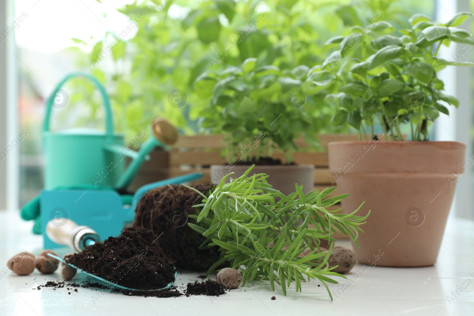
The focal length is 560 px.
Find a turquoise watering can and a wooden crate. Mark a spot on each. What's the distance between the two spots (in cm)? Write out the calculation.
Turquoise watering can: at (94, 150), depth ≈ 81.0 cm
Wooden crate: at (214, 145), depth ≈ 84.1 cm
Gap across the image ≈ 17.3 cm
Depth gap = 84.1 − 81.0 = 3.1 cm
Straight-line distance = √(gap across the image² + depth gap²) = √(17.3² + 3.1²) = 17.6 cm
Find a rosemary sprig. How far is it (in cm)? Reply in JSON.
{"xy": [273, 229], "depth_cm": 53.1}
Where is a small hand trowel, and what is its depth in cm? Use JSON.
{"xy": [80, 243], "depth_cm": 58.8}
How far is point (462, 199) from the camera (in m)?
1.15
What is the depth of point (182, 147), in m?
0.86
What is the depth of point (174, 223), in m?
0.57
